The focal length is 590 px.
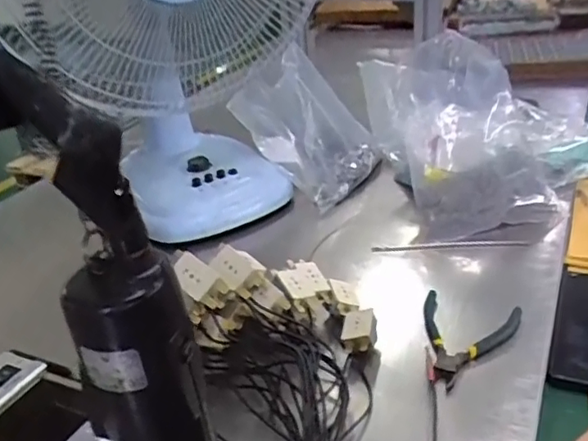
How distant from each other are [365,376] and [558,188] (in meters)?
0.413

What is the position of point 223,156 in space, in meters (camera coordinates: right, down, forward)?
(-0.104, -0.095, 0.874)

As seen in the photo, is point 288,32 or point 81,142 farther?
point 288,32

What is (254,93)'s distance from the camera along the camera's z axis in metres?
0.861

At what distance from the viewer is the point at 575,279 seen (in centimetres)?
61.2

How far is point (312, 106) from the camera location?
2.792 feet

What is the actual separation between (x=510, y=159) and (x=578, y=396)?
317 millimetres

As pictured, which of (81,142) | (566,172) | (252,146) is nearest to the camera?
(81,142)

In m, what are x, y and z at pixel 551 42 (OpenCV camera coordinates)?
(0.502, -0.347, 1.154)

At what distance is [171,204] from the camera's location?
74.7 cm

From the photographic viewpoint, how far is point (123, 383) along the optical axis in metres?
0.192

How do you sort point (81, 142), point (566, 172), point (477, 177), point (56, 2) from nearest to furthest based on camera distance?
point (81, 142) → point (56, 2) → point (477, 177) → point (566, 172)

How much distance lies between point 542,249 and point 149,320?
580 millimetres

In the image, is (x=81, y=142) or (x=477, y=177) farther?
(x=477, y=177)

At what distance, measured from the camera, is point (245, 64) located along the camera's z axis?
0.820m

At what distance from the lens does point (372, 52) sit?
159.2cm

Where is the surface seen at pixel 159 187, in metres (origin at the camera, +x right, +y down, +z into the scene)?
(-0.176, -0.043, 0.774)

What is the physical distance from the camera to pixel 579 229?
0.677 meters

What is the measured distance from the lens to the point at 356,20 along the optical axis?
1.399 meters

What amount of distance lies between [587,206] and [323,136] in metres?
0.370

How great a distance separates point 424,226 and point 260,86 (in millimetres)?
314

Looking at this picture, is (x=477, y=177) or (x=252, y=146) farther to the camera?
(x=252, y=146)

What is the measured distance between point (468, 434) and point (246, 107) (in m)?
0.577
